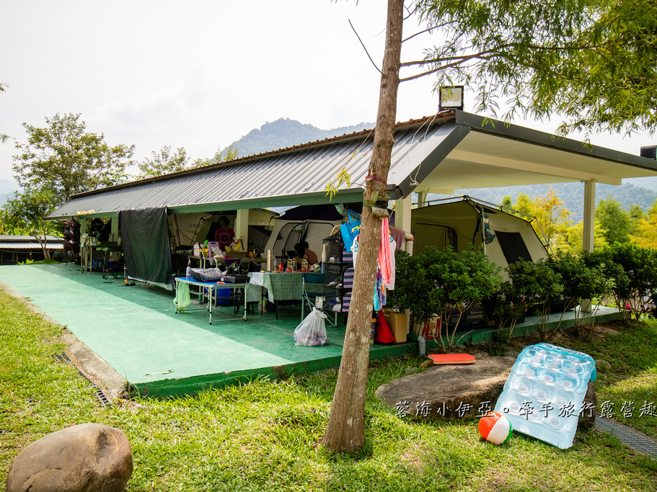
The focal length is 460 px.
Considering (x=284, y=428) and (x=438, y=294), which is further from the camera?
(x=438, y=294)

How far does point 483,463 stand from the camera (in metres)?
3.53

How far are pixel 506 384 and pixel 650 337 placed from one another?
5.76m

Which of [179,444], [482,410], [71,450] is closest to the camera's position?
[71,450]

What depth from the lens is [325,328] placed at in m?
6.55

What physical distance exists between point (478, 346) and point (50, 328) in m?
6.06

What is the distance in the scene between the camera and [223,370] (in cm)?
471

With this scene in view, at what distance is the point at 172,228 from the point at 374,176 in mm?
10745

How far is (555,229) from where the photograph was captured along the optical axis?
28041 millimetres

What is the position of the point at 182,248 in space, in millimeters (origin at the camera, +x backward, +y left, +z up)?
(-12661, 3967, -78)

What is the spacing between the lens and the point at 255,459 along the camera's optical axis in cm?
326

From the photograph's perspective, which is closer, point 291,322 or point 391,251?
point 391,251

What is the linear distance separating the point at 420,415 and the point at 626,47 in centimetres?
383

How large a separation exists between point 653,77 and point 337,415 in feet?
14.7

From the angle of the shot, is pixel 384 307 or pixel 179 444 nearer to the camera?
pixel 179 444

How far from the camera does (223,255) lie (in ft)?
31.6

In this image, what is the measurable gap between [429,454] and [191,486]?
175 cm

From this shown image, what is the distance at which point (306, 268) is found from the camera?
827cm

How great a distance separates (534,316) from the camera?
8.69 m

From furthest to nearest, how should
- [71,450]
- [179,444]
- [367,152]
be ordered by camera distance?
[367,152], [179,444], [71,450]

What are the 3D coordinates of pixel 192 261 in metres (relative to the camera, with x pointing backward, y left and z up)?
(-10.53, 3.07, -0.34)

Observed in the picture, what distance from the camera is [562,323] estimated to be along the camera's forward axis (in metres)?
8.46

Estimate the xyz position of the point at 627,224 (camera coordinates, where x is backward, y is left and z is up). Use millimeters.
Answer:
(-48992, -31446, 2280)
